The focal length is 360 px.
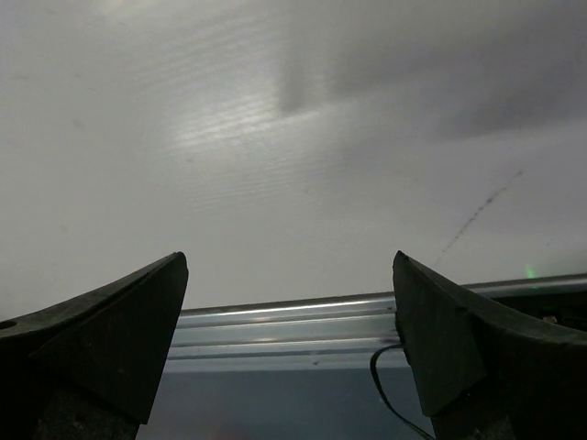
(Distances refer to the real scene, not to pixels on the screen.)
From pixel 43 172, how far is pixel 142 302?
213 millimetres

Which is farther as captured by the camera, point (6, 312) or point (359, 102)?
point (6, 312)

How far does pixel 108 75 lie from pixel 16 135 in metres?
0.096

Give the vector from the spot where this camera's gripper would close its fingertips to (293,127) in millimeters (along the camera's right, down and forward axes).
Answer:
(1, -69, 53)

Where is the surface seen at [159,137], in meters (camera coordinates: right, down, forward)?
(-0.088, -0.050, 0.223)

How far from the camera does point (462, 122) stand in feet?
0.599

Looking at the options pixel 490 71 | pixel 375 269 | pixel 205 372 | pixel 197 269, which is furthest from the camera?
pixel 205 372

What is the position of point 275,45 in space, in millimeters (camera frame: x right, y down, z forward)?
(-13, -85, 177)

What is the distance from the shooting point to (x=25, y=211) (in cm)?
29.0

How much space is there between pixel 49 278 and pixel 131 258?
0.112 metres

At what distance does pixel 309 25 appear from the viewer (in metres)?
0.168

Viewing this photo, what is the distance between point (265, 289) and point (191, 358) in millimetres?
154

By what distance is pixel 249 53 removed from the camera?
0.594 feet

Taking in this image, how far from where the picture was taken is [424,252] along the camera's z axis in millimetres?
238

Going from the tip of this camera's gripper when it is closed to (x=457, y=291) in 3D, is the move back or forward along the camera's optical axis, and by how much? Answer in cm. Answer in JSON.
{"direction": "back", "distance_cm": 4.8}

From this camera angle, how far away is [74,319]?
0.263 ft

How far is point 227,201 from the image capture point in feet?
0.800

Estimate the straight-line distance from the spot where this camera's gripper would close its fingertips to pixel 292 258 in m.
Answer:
0.116

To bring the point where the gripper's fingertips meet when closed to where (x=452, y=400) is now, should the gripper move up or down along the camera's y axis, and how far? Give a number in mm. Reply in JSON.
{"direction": "down", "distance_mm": 28}

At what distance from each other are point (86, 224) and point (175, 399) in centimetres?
28.1

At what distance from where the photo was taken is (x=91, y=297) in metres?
0.097

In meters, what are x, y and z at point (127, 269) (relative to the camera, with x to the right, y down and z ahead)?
(-0.151, 0.044, 0.312)

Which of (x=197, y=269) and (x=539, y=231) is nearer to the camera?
(x=539, y=231)

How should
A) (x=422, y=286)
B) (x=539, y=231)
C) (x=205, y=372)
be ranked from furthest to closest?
(x=205, y=372) > (x=539, y=231) > (x=422, y=286)

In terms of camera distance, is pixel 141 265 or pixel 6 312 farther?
pixel 6 312

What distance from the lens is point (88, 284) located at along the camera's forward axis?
0.338 m

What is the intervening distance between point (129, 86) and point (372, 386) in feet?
1.064
